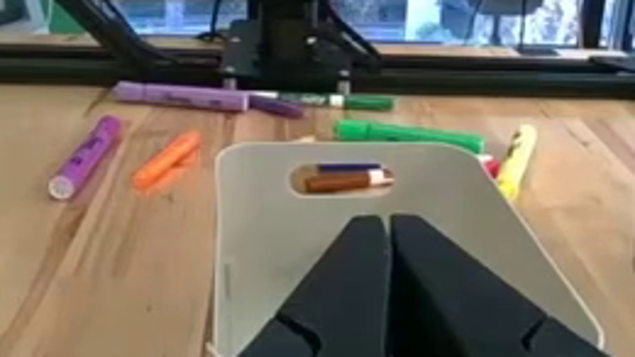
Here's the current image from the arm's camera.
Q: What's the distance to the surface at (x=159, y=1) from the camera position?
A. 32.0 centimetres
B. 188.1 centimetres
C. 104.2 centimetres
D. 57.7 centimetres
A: C
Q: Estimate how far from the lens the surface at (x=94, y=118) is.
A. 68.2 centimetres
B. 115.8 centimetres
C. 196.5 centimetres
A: A
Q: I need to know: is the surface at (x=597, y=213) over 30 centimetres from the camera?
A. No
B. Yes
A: B
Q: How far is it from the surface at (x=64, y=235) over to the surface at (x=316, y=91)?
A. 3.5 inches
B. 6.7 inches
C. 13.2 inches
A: C
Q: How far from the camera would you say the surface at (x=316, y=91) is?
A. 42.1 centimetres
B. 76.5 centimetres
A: B
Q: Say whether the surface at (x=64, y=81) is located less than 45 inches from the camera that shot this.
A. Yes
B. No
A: A
